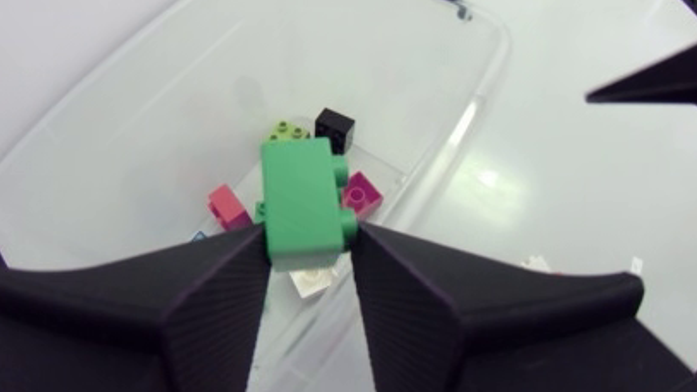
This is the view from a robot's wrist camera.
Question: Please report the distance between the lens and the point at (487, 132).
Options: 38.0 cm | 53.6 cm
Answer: 38.0 cm

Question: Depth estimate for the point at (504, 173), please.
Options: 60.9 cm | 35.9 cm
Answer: 35.9 cm

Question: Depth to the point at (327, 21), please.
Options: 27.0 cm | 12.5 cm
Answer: 27.0 cm

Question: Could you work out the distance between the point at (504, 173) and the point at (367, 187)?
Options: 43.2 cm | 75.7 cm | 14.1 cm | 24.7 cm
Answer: 14.1 cm

